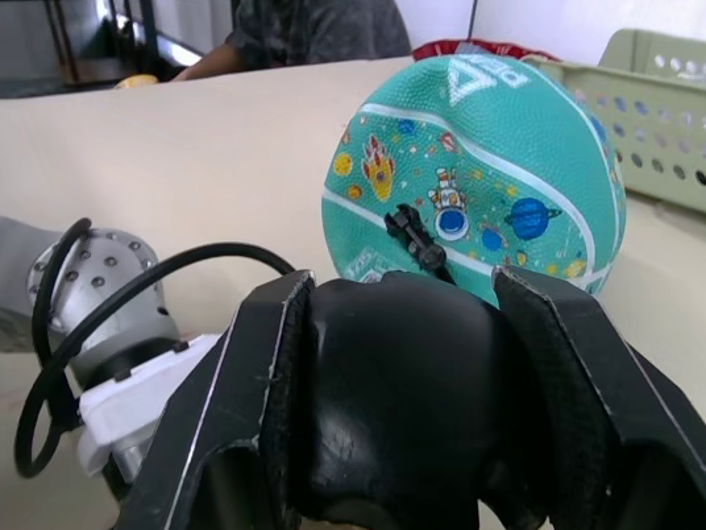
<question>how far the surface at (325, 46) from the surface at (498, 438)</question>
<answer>Roughly 40 in.</answer>
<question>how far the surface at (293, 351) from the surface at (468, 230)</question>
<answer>Roughly 8 in.</answer>
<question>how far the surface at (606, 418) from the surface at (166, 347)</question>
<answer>Roughly 8 in.</answer>
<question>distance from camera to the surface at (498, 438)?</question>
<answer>Roughly 3 in.</answer>
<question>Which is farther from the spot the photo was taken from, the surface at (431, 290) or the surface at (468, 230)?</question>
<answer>The surface at (468, 230).</answer>
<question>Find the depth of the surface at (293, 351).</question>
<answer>Roughly 3 in.</answer>
